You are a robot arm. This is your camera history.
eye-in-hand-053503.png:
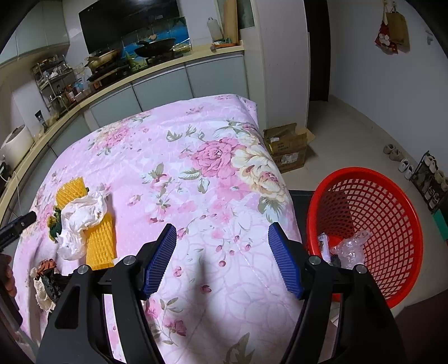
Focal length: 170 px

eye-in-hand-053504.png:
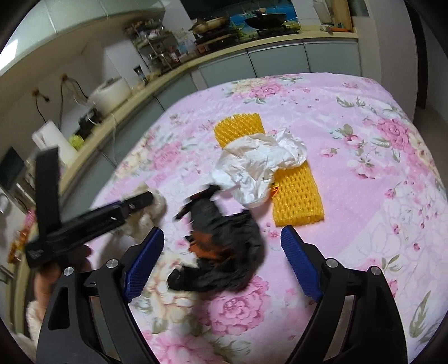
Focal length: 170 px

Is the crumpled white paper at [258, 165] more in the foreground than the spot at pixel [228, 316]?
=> No
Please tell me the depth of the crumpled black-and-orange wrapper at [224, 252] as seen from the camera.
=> Looks like 4.8 in.
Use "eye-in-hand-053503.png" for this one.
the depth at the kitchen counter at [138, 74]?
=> About 32.2 in from the camera.
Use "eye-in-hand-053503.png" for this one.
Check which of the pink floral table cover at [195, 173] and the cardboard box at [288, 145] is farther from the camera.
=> It would be the cardboard box.
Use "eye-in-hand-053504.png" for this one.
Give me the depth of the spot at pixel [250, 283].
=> Roughly 5.0 in.
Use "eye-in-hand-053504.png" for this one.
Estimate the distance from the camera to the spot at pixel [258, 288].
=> It's roughly 4.8 in from the lens.
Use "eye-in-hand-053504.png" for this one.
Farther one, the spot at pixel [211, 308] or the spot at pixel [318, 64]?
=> The spot at pixel [318, 64] is more distant.
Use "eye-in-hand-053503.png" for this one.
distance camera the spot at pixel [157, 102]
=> Somewhere near 38.7 in.
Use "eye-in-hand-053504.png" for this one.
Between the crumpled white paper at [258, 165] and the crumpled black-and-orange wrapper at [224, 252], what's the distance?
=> Around 3.6 in, point to point.
